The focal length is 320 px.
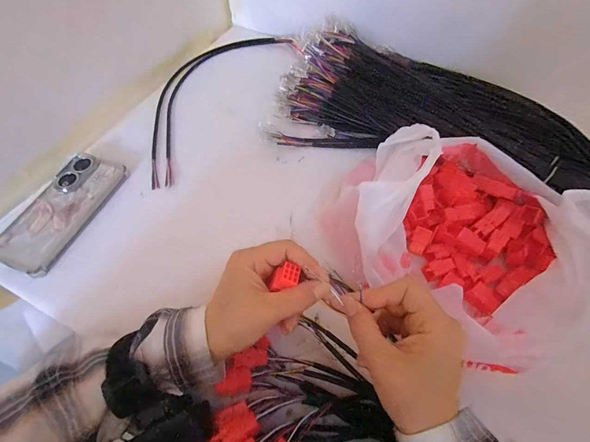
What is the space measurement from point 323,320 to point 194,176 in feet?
0.808

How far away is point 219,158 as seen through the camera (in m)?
0.438

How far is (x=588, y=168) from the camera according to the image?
0.418m

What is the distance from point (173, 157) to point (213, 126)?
0.076 m

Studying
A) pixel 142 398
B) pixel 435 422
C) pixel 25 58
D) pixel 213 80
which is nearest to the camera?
pixel 435 422

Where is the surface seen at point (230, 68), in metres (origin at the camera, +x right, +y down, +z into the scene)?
(-0.105, -0.249, 0.533)

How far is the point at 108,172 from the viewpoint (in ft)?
1.343

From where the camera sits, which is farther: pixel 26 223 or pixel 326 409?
pixel 26 223

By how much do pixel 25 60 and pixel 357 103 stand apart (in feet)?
1.333

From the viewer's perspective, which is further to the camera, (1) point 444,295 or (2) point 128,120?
(2) point 128,120

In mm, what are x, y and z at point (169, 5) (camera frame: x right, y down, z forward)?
(-198, -339, 516)

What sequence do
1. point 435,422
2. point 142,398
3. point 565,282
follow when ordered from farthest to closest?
point 565,282 > point 142,398 > point 435,422

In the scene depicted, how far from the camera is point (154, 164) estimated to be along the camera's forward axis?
0.431 m

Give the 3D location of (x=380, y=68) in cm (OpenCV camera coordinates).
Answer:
(12.8, -22.8, 49.4)

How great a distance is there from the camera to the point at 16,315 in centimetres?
32.7

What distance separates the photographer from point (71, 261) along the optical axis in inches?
13.99

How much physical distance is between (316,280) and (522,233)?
26.3 centimetres

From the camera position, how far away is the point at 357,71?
1.599 feet

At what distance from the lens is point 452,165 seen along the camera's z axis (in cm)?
40.8

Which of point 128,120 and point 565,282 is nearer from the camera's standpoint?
point 565,282

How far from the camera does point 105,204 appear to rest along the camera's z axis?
1.289 ft

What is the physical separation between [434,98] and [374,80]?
0.093m

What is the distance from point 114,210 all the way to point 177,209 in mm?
73
